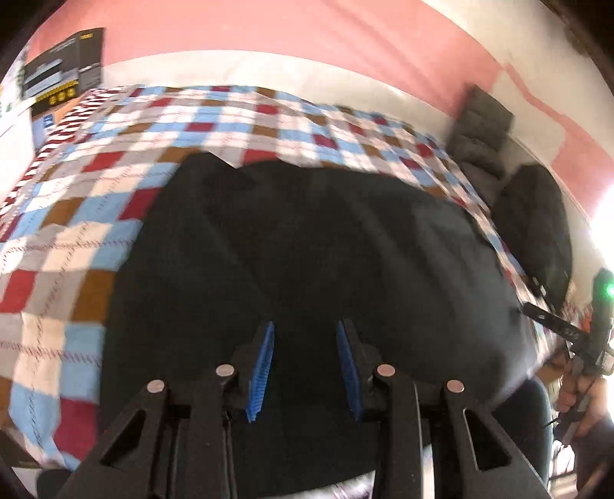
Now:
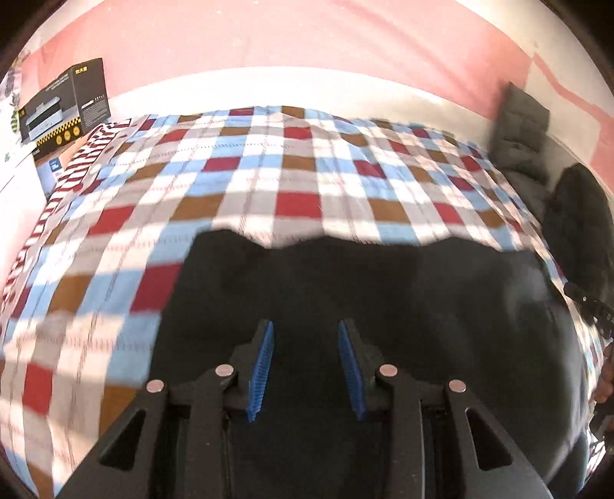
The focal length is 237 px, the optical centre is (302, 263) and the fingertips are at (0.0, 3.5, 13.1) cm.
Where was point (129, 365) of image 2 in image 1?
[112, 258]
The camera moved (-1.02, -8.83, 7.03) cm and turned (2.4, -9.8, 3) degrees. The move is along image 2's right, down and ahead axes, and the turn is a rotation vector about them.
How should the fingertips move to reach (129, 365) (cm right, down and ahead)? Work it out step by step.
Match in image 1: (112, 258)
Lens distortion: too large to triangulate
Depth by eye ≈ 16.9 cm
Right of the camera ≈ -16.9 cm
Down from the camera ≈ 9.9 cm
Offset = (right, down, depth) - fingertips = (-16.9, 9.9, 16.9) - (0.0, 3.5, 13.1) = (-16.9, 6.4, 3.8) cm
Would the fingertips close on that exact spot? no
